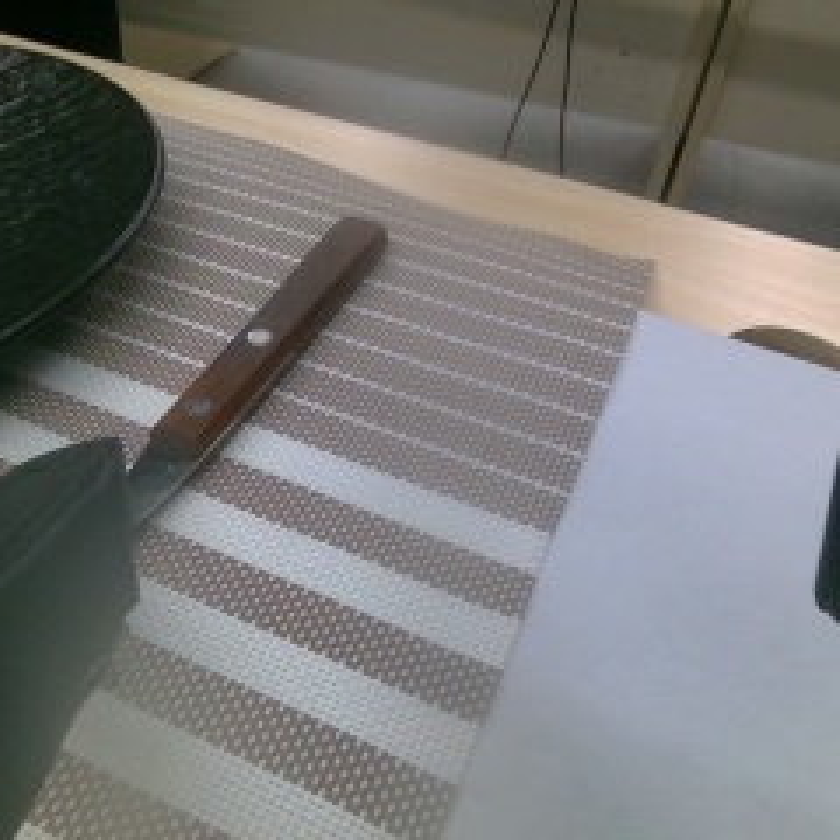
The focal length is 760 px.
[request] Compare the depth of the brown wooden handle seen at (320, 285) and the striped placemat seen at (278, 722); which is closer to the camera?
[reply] The striped placemat.
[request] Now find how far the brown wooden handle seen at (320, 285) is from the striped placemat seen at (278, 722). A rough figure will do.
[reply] About 12 centimeters.
